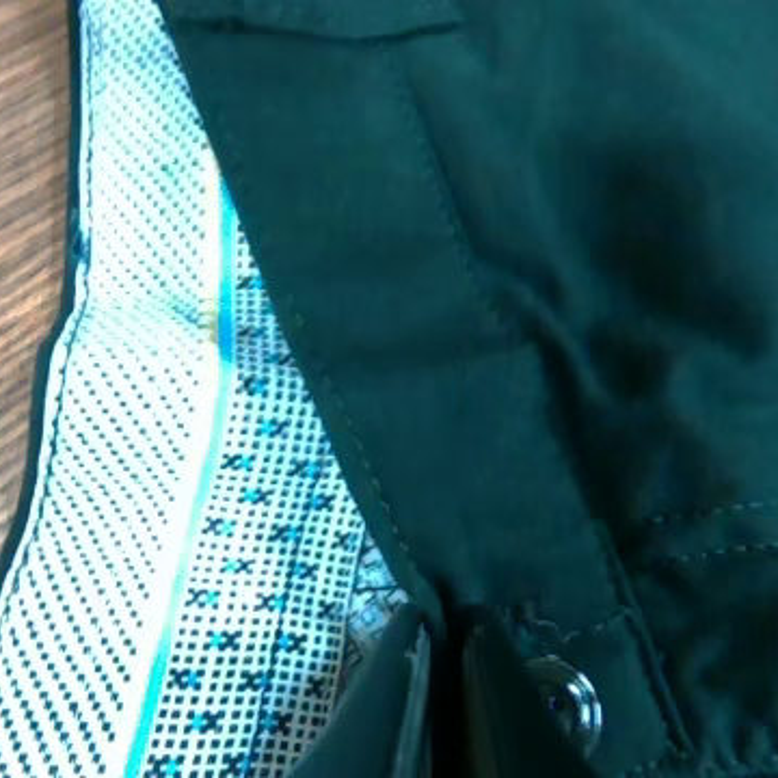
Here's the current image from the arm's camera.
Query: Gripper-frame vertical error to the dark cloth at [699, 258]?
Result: Up by 3.9 cm.
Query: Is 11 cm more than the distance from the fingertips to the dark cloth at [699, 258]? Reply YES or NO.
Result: YES.
